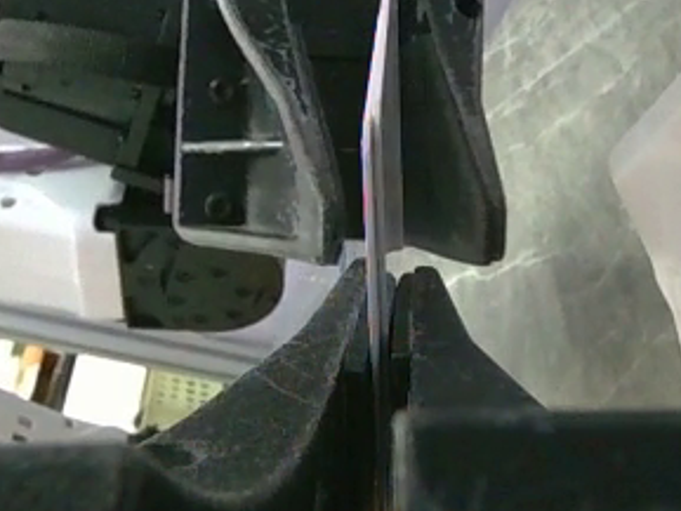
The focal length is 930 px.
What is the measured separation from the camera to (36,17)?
309 mm

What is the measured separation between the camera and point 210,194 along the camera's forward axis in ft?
0.789

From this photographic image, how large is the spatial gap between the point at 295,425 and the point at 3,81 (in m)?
0.267

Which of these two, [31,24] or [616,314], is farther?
[616,314]

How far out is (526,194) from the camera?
460 millimetres

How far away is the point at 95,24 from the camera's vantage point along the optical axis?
312mm

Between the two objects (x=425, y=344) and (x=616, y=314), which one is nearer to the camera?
(x=425, y=344)

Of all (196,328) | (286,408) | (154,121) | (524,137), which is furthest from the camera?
(524,137)

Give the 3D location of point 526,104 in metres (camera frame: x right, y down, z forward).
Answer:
(0.100, -0.081, 0.486)

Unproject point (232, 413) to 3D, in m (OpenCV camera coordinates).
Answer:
(-0.011, 0.016, 0.096)

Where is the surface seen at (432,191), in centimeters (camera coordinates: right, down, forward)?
(2.3, -1.6, 22.9)

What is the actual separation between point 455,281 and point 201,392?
0.603m

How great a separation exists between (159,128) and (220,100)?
0.099 meters

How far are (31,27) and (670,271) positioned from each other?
0.708 feet

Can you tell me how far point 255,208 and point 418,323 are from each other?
0.119m

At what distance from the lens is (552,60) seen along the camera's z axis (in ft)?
1.537

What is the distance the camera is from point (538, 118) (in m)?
0.468

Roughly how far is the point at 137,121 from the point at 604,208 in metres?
0.191

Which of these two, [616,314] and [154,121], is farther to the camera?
[616,314]

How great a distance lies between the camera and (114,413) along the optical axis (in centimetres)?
293.9

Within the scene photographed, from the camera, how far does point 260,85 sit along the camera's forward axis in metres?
0.234

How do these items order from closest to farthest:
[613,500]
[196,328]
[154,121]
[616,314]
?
[613,500]
[154,121]
[616,314]
[196,328]

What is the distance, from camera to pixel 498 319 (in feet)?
1.494
